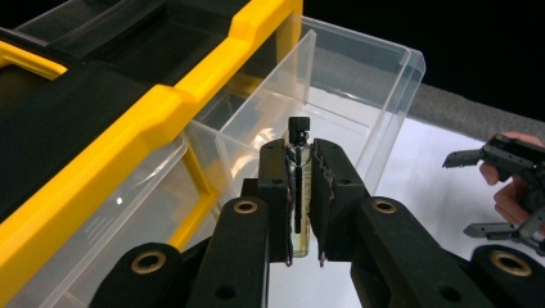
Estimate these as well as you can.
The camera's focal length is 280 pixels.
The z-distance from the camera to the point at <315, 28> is 21 cm.
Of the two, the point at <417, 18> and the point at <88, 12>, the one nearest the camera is the point at <88, 12>.
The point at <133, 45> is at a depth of 17 cm.
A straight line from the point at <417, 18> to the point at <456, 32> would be 16 cm long.
